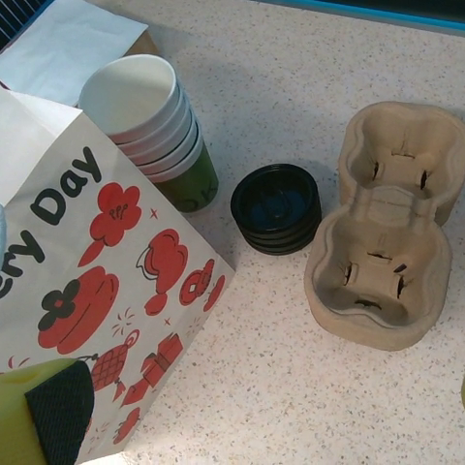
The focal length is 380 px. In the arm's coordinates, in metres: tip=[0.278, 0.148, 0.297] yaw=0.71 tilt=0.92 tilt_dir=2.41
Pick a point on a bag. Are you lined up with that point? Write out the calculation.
Bag: pixel (108, 281)
Going straight down, the gripper lands at: (327, 405)
Gap right in the picture ≈ -0.125 m
Gap up in the picture ≈ 0.069 m
Picture right, in the arm's axes = (cos(yaw), sin(yaw)) = (cos(0.71), sin(0.71)) = (0.758, 0.652)
Picture up, in the arm's axes = (-sin(yaw), cos(yaw)) = (-0.652, 0.758)
Move = gap right · picture right + gap up · picture up = -0.125 · (0.758, 0.652) + 0.069 · (-0.652, 0.758) = (-0.140, -0.029) m
New position = tip + move = (0.278, 0.148) + (-0.140, -0.029) = (0.138, 0.119) m
Length of the move = √((-0.140)² + (-0.029)²) = 0.143 m
Lined up (within 0.02 m)? 0.143 ≥ 0.02, so no
